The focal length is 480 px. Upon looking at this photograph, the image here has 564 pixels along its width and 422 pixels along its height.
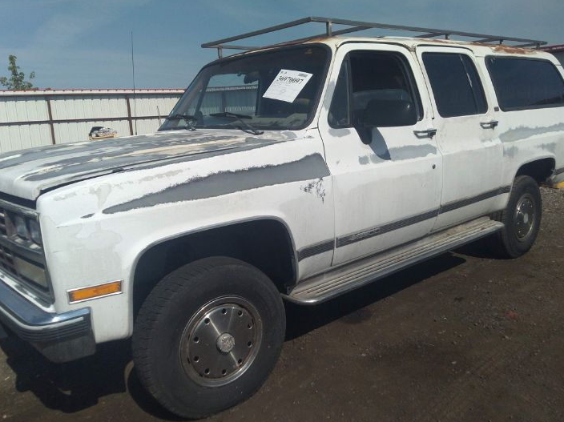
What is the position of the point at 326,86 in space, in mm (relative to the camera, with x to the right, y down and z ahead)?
(297, -831, 3228)

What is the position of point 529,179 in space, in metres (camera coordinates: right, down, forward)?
(2.53, -0.32, 4.93)

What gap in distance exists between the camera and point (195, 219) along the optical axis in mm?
2493

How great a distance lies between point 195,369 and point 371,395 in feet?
3.51

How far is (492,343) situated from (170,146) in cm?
262

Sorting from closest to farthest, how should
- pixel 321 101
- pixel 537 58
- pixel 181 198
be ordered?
pixel 181 198 → pixel 321 101 → pixel 537 58

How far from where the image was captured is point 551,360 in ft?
10.5

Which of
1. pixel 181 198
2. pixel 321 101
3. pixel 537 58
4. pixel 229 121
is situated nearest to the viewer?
pixel 181 198

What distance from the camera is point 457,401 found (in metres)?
2.80

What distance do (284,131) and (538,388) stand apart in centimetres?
221

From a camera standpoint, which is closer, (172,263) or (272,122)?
(172,263)

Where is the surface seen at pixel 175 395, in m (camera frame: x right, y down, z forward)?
(-0.56, 0.97, 2.54)

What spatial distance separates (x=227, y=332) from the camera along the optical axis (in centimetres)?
271

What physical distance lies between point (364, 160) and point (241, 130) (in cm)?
93

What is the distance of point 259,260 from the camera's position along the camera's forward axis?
3.17m

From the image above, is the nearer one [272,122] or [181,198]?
[181,198]

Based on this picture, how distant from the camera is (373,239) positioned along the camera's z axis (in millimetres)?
3451

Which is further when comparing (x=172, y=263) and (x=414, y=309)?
(x=414, y=309)

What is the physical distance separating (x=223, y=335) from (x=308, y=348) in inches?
40.0

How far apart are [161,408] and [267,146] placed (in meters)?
1.68

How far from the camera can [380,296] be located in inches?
174

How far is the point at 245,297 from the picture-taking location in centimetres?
275

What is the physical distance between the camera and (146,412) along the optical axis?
283 centimetres
